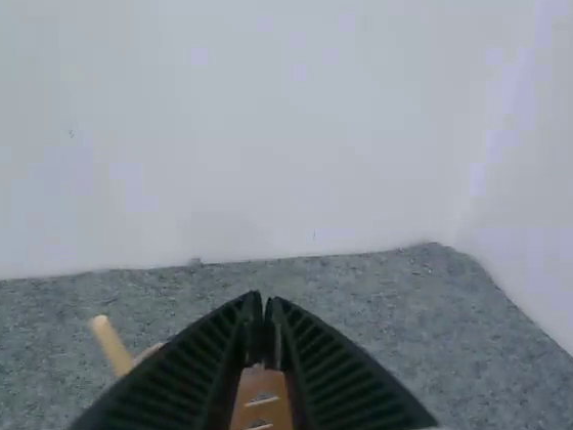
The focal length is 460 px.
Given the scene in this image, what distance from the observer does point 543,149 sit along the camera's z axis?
43.5 centimetres

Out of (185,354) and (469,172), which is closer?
(185,354)

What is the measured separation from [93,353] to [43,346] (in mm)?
34

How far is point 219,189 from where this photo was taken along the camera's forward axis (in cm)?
42.8

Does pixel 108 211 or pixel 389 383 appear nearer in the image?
pixel 389 383

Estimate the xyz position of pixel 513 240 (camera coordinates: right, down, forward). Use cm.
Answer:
(23.4, 2.6, 48.4)

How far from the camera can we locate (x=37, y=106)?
33.6 cm

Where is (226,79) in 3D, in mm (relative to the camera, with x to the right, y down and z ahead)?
(-48, -108, 370)

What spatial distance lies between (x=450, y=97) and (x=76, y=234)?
1.199ft

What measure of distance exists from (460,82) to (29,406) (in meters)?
0.428

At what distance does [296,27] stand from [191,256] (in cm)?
23.4

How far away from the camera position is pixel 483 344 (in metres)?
0.393

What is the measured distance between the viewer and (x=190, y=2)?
327mm

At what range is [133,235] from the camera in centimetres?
42.5

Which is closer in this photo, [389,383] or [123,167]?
[389,383]

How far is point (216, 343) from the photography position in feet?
0.351

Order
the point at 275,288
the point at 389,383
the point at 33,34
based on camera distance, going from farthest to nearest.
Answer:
the point at 275,288, the point at 33,34, the point at 389,383

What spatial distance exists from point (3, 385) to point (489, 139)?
47.0 cm

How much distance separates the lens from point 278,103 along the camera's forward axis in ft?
1.302

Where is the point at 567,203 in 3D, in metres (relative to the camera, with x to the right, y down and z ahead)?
(0.254, -0.011, 0.423)

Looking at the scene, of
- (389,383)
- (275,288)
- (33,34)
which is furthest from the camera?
(275,288)

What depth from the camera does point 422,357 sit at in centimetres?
37.6

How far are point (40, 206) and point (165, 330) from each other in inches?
5.82
